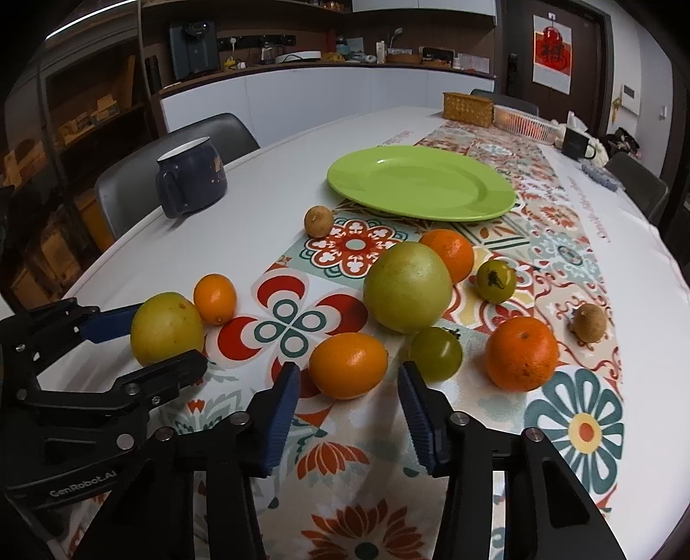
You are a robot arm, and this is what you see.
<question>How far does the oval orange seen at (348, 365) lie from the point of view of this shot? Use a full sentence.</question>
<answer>Looking through the camera, the oval orange seen at (348, 365) is about 0.112 metres away.</answer>
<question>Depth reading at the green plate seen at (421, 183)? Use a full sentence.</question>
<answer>The distance between the lens and the green plate seen at (421, 183) is 0.287 metres.</answer>
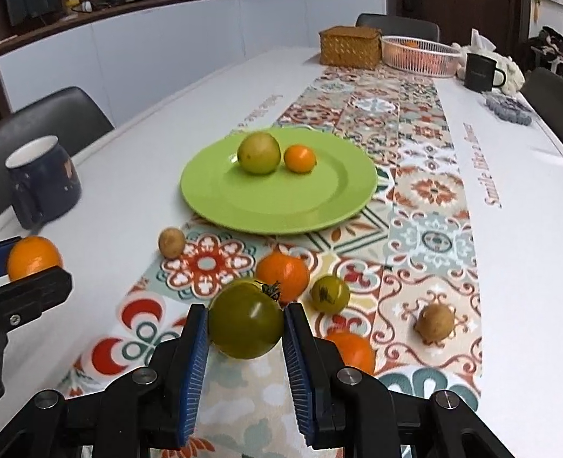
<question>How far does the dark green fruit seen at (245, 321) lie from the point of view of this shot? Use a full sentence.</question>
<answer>Looking through the camera, the dark green fruit seen at (245, 321) is about 0.110 metres away.</answer>
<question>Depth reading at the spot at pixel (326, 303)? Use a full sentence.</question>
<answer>The distance between the lens and the spot at pixel (326, 303) is 0.232 metres.</answer>
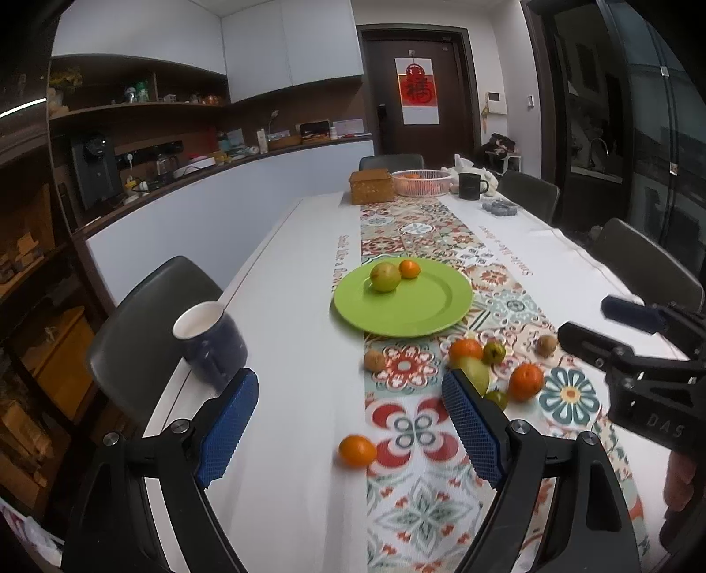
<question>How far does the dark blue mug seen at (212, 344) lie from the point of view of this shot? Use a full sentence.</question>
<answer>Looking through the camera, the dark blue mug seen at (212, 344) is about 0.298 metres away.</answer>
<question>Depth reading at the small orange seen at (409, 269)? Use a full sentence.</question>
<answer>The distance between the lens and the small orange seen at (409, 269) is 0.462 metres.</answer>
